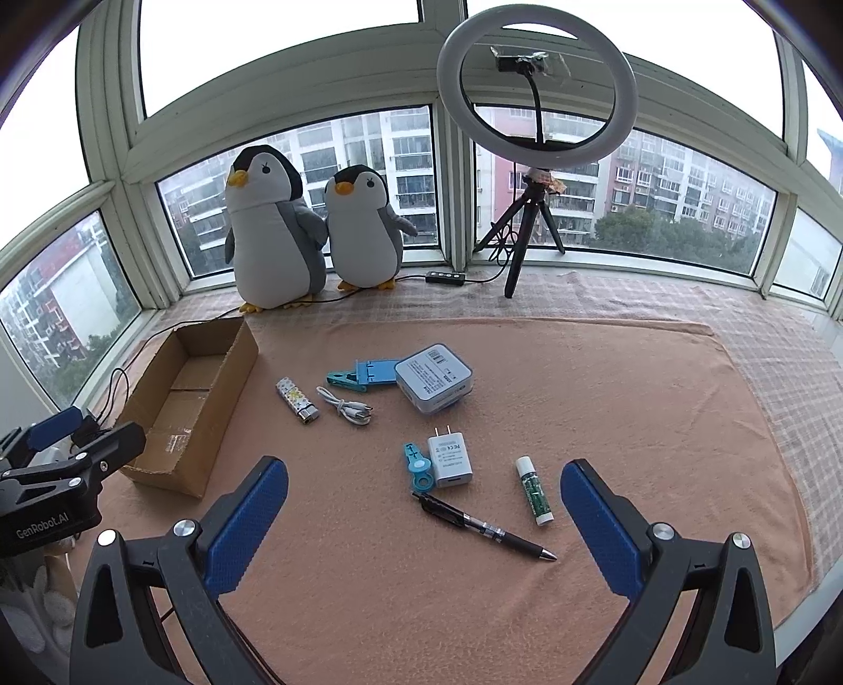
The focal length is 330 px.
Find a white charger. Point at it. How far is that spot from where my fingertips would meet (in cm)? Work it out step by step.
Where the fingertips would meet: pixel (425, 454), depth ~ 12.9 cm
White charger: pixel (450, 457), depth ~ 30.5 cm
Forward = object depth - fingertip depth = 30.5 - 12.9 = 17.6 cm
Right of the fingertips ~ 2.6 cm
Down from the fingertips ~ 5.3 cm
Distance = sqrt(forward**2 + right**2 + down**2) = sqrt(17.6**2 + 2.6**2 + 5.3**2) = 18.6 cm
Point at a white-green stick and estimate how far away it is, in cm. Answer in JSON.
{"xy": [535, 490], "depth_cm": 27.9}
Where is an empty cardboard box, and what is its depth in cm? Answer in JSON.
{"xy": [190, 400], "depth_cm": 40.4}
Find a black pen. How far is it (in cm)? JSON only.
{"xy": [482, 526], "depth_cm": 26.8}
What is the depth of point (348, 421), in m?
0.37
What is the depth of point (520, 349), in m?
0.44
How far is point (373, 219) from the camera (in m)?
0.48
